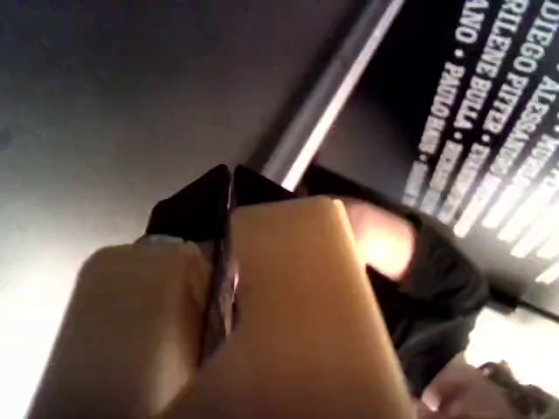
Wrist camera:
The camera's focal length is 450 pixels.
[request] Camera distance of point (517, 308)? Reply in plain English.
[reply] Measured from the camera, point (517, 308) is 1.23 meters away.
